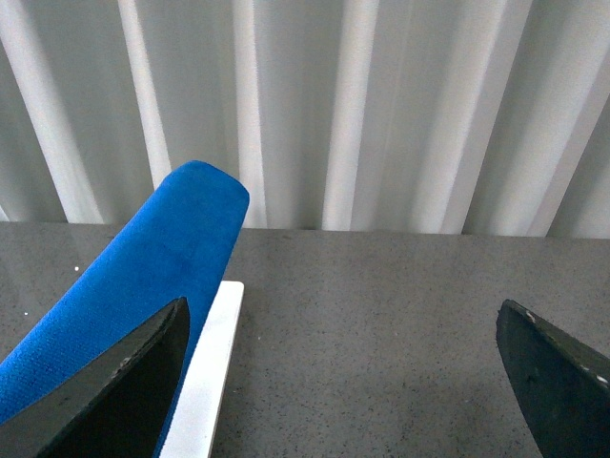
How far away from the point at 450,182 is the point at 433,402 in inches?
13.98

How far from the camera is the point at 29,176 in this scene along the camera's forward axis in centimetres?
63.7

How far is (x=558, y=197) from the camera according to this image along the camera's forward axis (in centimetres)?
63.9

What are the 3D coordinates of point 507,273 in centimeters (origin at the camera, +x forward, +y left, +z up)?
(58.6, -31.4, -6.0)

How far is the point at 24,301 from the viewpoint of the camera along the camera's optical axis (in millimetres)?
482

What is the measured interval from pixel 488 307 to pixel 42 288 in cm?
60.2

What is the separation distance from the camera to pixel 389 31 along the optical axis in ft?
1.639

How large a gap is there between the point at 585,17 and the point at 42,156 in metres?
0.819

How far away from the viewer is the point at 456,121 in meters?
0.565

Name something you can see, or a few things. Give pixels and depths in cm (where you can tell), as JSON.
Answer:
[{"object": "towel", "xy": [143, 277]}, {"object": "white board", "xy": [214, 371], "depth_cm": 39.7}]

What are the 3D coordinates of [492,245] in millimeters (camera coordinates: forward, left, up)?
(661, -327, -19)

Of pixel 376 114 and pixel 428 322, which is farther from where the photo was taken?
pixel 376 114

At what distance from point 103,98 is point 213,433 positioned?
19.87 inches

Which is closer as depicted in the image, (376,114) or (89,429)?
(89,429)

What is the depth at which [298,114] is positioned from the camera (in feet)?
1.876

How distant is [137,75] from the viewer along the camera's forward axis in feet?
1.677

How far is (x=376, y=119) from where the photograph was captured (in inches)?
22.26

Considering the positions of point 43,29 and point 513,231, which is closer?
point 43,29
